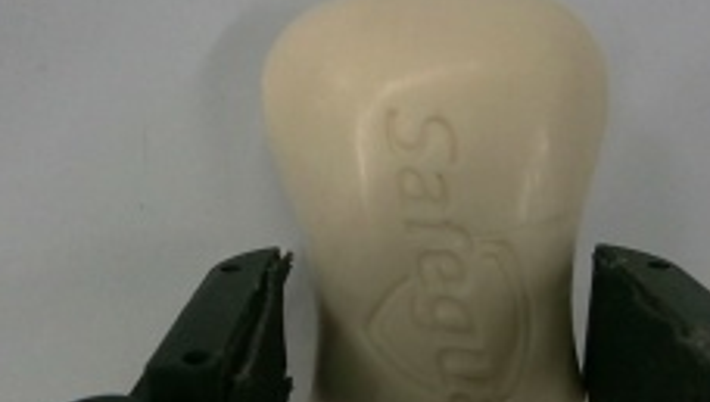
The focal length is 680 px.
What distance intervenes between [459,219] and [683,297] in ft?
0.095

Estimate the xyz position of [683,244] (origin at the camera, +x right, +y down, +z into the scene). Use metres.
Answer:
(0.064, 0.008, 0.128)

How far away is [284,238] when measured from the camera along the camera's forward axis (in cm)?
12.3

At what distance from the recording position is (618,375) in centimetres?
8.5

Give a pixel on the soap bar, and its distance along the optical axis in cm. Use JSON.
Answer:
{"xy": [440, 278], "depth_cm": 8.4}

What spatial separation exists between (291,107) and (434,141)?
0.065 feet

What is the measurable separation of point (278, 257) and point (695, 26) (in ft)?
0.286

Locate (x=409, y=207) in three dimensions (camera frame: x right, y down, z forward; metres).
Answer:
(0.007, 0.001, 0.083)

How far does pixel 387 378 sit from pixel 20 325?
7.3cm

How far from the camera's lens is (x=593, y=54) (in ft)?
0.296

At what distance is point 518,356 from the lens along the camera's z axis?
0.085m

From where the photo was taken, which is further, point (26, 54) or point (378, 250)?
point (26, 54)

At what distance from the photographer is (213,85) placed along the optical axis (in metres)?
0.120

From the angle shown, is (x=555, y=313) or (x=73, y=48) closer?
(x=555, y=313)

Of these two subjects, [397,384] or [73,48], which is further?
[73,48]

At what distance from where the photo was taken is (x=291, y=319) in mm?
108

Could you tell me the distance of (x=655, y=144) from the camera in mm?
126

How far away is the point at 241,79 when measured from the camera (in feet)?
0.395
